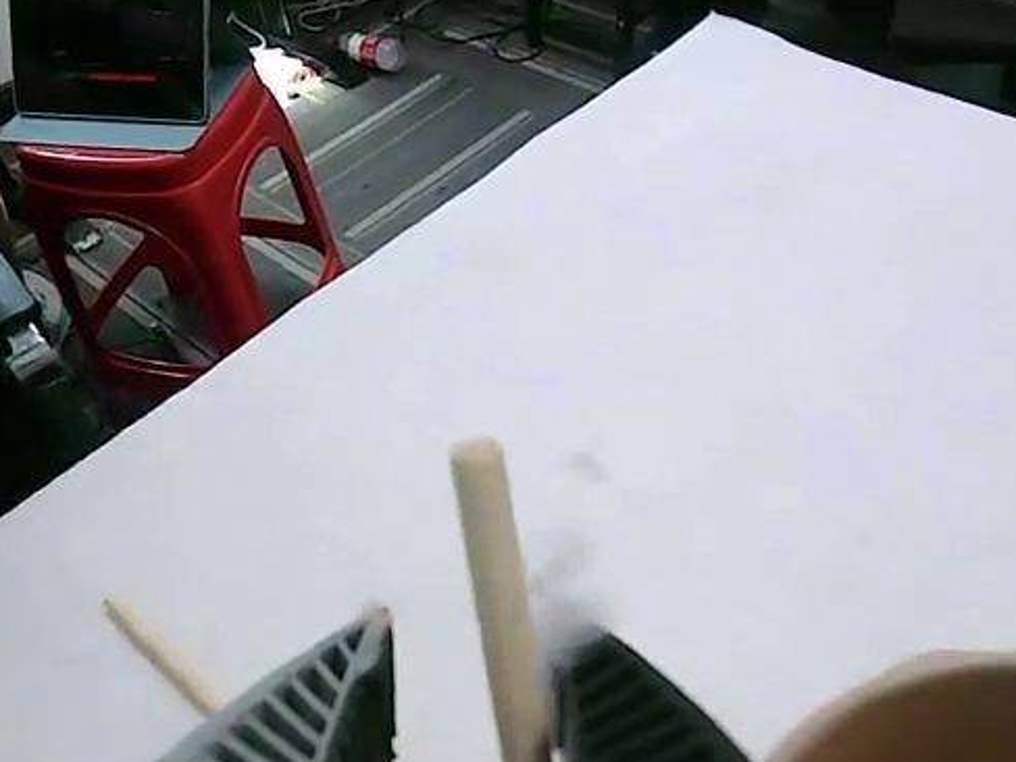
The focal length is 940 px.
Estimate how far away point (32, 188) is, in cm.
118.1
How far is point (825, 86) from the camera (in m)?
0.503
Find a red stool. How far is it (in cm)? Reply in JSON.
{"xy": [182, 196], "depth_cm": 112.4}
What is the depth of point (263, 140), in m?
1.245
